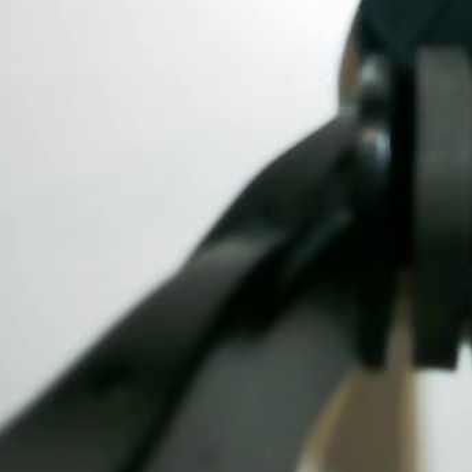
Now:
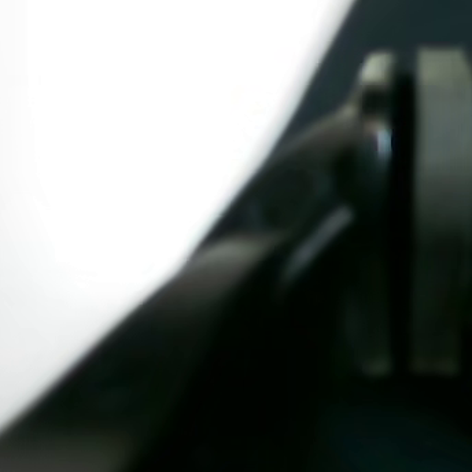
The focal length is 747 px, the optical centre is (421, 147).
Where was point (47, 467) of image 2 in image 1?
on the gripper
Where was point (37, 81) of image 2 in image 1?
out of view
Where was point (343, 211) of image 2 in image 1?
on the gripper
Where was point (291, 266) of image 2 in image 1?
on the gripper
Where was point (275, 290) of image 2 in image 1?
on the gripper
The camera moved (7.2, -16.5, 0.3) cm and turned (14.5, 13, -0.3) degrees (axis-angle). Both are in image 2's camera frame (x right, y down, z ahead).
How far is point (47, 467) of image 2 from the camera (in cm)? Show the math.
Same point in image 1: it moves with the camera, so can't triangulate
Depth ≈ 5.2 cm
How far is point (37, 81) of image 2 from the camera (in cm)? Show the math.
Same point in image 1: out of view, so can't triangulate
Depth ≈ 20.4 cm
